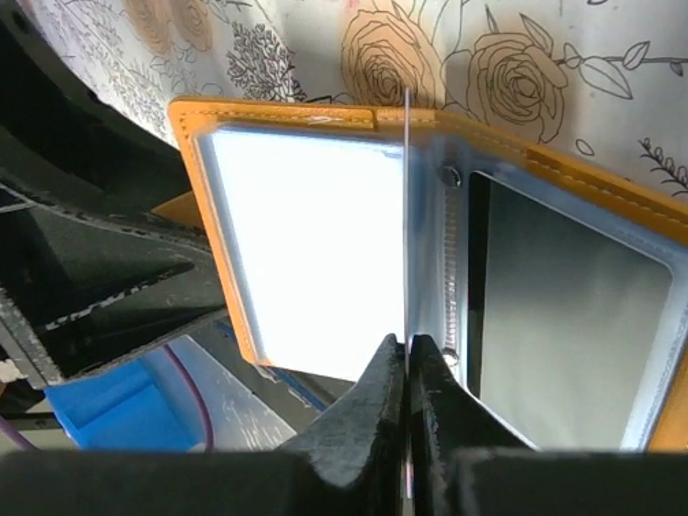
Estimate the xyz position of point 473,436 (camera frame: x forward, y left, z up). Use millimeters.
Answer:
(81, -18, -25)

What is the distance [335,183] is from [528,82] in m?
0.058

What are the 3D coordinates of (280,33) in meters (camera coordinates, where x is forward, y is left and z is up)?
(0.188, 0.019, 0.070)

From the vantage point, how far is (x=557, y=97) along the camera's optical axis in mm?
120

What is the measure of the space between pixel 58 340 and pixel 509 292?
14.5cm

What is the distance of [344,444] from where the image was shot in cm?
8.1

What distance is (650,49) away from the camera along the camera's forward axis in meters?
0.100

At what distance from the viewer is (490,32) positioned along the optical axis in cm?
12.5

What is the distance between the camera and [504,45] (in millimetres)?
124

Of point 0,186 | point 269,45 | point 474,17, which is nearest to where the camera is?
point 474,17

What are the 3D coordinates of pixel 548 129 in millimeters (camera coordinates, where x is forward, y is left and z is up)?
(126, -45, 28)

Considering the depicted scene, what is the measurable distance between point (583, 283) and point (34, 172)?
0.150 m

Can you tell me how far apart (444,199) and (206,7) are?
0.125 meters

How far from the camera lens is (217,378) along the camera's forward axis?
502mm

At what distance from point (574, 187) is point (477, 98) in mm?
33

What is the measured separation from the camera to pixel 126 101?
334 millimetres

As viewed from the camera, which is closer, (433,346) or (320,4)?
(433,346)

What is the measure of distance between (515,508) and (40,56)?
0.224m

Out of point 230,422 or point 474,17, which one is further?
point 230,422

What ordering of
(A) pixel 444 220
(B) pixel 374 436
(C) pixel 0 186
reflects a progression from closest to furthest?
(B) pixel 374 436, (A) pixel 444 220, (C) pixel 0 186

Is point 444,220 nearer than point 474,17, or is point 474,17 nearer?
point 474,17

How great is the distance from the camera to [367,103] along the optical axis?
0.560 feet

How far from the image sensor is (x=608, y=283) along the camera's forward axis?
12.1cm
